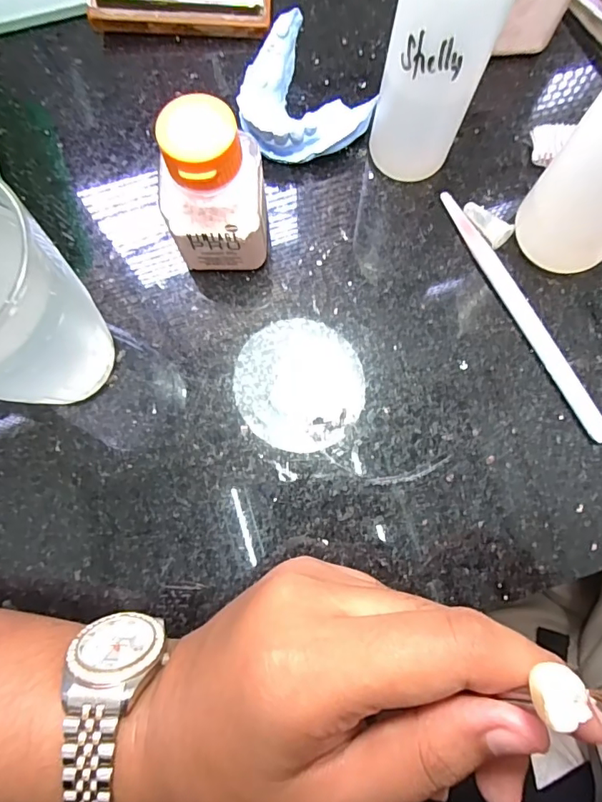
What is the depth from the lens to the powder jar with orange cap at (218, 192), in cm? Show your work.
Edges: (205, 93), (214, 270)
Real span parallel to the image plane ≈ 7.5 cm
Span in pixels = sqrt((214 - 205)^2 + (270 - 93)^2) = 177 px
Focal length ≈ 480 px
Distance = focal length * real span / span in pixels = 480 * 7.5 / 177 = 20.3 cm
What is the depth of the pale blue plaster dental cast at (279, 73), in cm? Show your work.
Edges: (272, 24), (366, 131)
Real span parallel to the image plane ≈ 7.2 cm
Span in pixels = sqrt((366 - 272)^2 + (131 - 24)^2) = 142 px
Distance = focal length * real span / span in pixels = 480 * 7.2 / 142 = 24.3 cm
